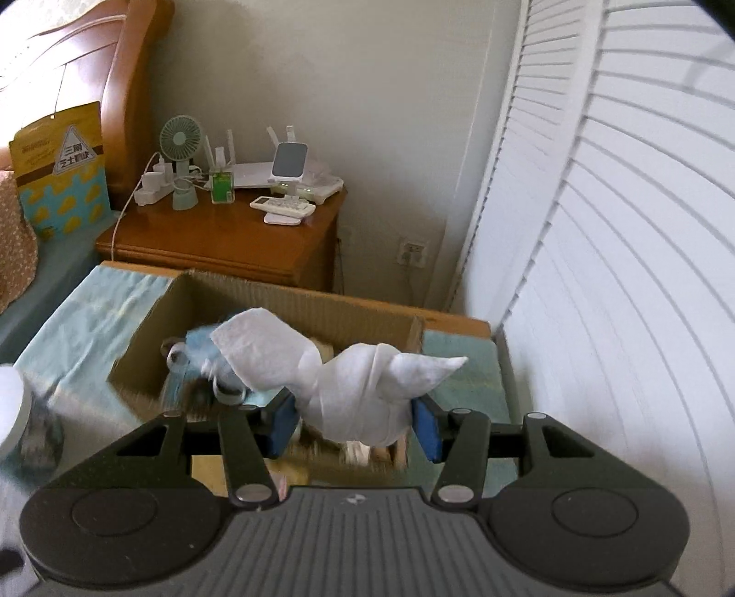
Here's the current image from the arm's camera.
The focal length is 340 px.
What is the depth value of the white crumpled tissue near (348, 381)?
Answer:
12.0 cm.
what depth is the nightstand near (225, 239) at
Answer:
58.5 cm.
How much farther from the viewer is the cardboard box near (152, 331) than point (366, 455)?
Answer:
4.1 cm.
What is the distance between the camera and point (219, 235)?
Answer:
59.6 cm.
